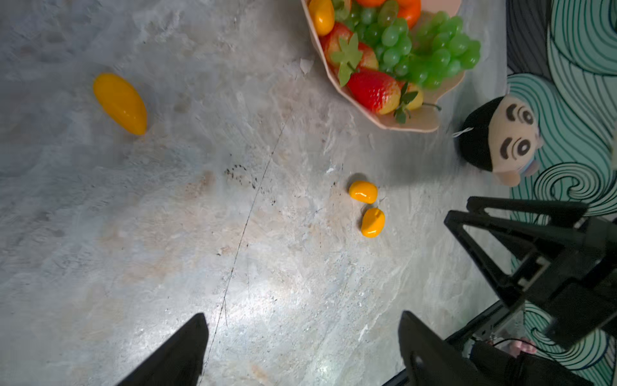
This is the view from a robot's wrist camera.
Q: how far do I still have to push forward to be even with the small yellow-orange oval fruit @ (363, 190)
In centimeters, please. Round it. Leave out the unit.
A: 17
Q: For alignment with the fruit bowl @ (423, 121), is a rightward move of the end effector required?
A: yes
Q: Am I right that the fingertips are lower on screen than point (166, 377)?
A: no
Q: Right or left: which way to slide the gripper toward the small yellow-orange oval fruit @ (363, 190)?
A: right
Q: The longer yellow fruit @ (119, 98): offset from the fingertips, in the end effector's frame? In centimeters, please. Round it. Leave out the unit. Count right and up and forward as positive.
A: [-12, 8, 10]
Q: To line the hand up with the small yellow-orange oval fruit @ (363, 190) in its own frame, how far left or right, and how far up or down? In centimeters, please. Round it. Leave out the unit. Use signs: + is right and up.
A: [7, -2]
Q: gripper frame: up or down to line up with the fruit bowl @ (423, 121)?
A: up
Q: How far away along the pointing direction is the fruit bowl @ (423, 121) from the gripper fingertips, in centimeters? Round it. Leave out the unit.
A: 20
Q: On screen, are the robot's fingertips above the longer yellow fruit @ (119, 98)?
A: no
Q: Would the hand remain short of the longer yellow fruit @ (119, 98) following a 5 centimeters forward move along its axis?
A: yes
